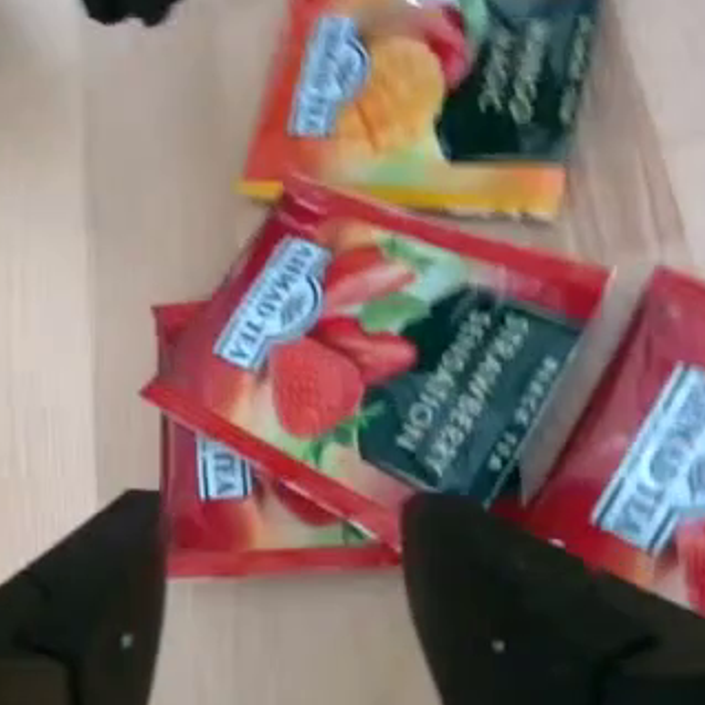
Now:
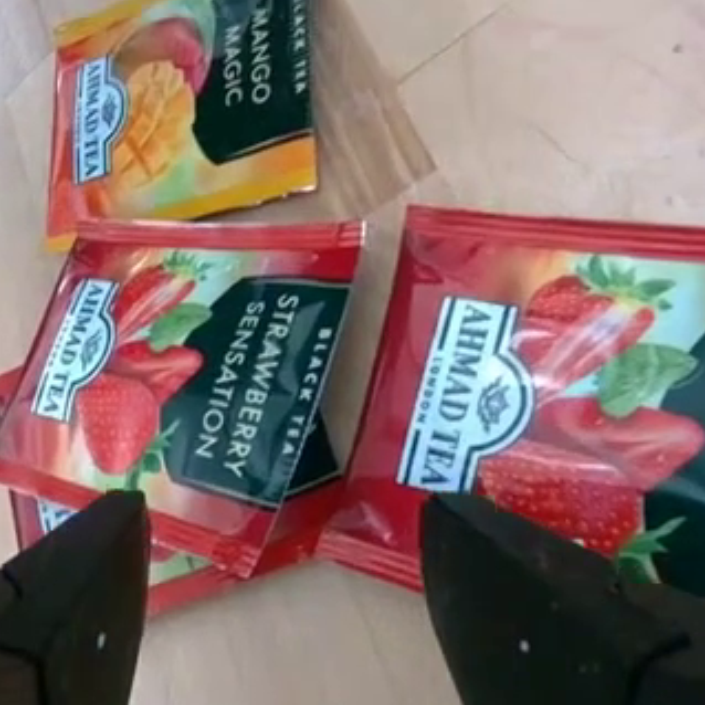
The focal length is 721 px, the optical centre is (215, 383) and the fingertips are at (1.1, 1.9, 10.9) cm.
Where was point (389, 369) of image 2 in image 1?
[603, 414]
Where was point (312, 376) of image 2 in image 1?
[531, 401]
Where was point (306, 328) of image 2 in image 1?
[530, 353]
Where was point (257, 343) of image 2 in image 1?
[478, 354]
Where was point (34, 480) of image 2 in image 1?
[203, 418]
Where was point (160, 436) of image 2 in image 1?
[358, 414]
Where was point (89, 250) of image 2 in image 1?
[299, 209]
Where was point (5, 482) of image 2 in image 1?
[170, 412]
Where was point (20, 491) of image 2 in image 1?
[183, 424]
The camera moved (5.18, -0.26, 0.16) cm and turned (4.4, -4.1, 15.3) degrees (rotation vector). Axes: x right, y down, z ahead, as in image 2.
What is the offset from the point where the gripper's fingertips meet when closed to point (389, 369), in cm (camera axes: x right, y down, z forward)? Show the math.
Same point in image 1: (603, 414)
Lens distortion: small
Without the rotation = (603, 414) rotated by (-4.4, 4.1, -15.3) degrees = (674, 356)
Shift in x = 674 - 389 = 285 px
Pixels from centre = 674 - 215 = 459 px
Depth = (focal length · move right - pixels from centre · move ahead) / shift = (721 · 5.18 - 459 · 0.16) / 285 = (3734.78 - 73.44) / 285 = 3661.34 / 285 = 12.8 cm
Right of the camera = (x - centre x) · depth / focal length = (389 - 215) · 12.8 / 721 = 3.1 cm
Down from the camera = (y - centre y) · depth / focal length = (369 - 383) · 12.8 / 721 = -0.2 cm
From the fingertips = (right, down, depth) - fingertips = (3.1, -0.2, 12.8) - (1.1, 1.9, 10.9) = (2.0, -2.1, 1.9) cm
Is that point where the fingertips would close? no
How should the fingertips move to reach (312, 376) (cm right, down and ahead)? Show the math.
Same point in image 1: (531, 401)
Lens distortion: small
Without the rotation = (531, 401) rotated by (-4.4, 4.1, -15.3) degrees = (595, 363)
Shift in x = 595 - 312 = 283 px
Pixels from centre = 595 - 215 = 380 px
Depth = (focal length · move right - pixels from centre · move ahead) / shift = (721 · 5.18 - 380 · 0.16) / 283 = (3734.78 - 60.8) / 283 = 3673.98 / 283 = 13.0 cm
Right of the camera = (x - centre x) · depth / focal length = (312 - 215) · 13.0 / 721 = 1.7 cm
Down from the camera = (y - centre y) · depth / focal length = (376 - 383) · 13.0 / 721 = -0.1 cm
From the fingertips = (right, down, depth) - fingertips = (1.7, -0.1, 13.0) - (1.1, 1.9, 10.9) = (0.6, -2.0, 2.1) cm
Is that point where the fingertips would close? no
